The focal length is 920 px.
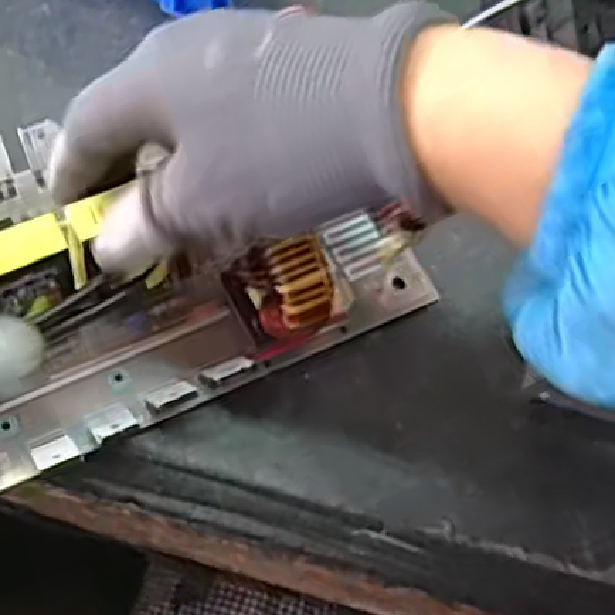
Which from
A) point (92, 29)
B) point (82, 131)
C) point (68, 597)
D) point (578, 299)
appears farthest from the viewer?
point (68, 597)

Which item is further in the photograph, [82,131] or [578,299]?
[82,131]

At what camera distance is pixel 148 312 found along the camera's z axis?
36.6 cm

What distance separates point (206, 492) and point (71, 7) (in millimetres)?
248

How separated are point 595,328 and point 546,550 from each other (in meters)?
0.15

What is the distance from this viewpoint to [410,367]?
1.257 feet

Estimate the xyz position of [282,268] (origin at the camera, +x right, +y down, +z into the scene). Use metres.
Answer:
(-0.010, -0.014, 0.336)

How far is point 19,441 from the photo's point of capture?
333 millimetres

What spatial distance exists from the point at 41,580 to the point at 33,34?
2.976ft

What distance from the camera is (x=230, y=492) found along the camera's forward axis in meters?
0.35

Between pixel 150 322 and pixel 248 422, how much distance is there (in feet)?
0.19

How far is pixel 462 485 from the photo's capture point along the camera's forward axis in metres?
0.37

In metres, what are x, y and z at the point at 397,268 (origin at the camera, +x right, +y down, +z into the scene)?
(0.036, -0.016, 0.401)

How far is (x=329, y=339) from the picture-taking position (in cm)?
37.8

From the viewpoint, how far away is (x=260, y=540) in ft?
1.16

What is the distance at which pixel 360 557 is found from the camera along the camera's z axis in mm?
354

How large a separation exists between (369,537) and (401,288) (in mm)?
106

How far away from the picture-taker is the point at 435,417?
37.6cm

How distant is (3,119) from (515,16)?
24.7 cm

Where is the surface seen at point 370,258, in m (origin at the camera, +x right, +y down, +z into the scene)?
(0.025, -0.020, 0.396)

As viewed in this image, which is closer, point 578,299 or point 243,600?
point 578,299

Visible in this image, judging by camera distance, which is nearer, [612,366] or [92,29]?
[612,366]

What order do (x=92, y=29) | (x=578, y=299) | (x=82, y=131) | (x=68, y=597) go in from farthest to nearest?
(x=68, y=597) > (x=92, y=29) > (x=82, y=131) > (x=578, y=299)
